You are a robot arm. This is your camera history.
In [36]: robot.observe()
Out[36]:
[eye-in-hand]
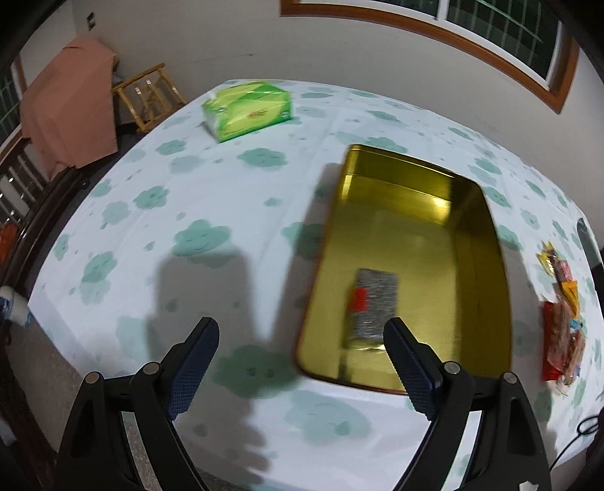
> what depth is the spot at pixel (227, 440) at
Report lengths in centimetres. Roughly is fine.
14
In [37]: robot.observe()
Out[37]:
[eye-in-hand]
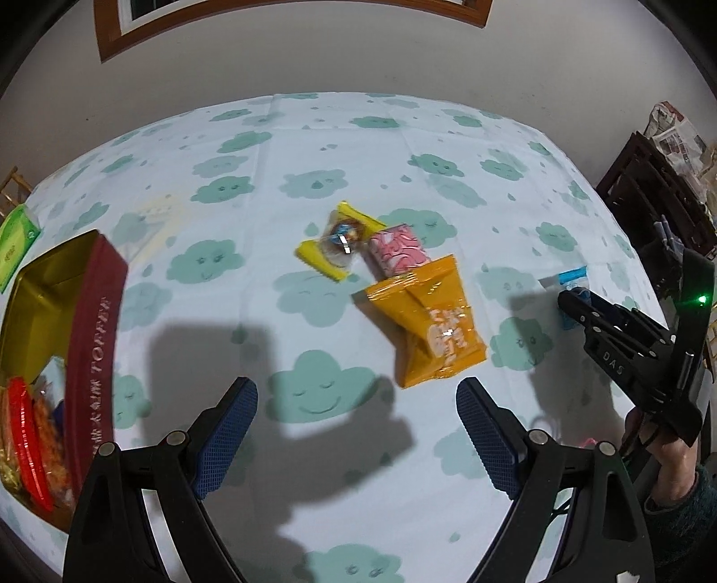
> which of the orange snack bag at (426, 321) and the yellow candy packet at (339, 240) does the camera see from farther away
yellow candy packet
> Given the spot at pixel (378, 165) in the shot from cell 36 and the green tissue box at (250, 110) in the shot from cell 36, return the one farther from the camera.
green tissue box at (250, 110) in the shot from cell 36
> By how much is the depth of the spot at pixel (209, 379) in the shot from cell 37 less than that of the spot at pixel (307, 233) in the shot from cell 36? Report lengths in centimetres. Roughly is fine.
8
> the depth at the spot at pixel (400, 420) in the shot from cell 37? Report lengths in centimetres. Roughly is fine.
16
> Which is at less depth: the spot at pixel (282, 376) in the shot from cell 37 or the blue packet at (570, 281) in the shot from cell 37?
spot at pixel (282, 376) in the shot from cell 37
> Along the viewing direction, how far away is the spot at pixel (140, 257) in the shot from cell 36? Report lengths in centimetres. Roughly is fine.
22
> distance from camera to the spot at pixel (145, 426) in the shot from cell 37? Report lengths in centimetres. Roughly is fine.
13
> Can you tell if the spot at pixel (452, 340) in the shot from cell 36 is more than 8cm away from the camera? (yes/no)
Yes.
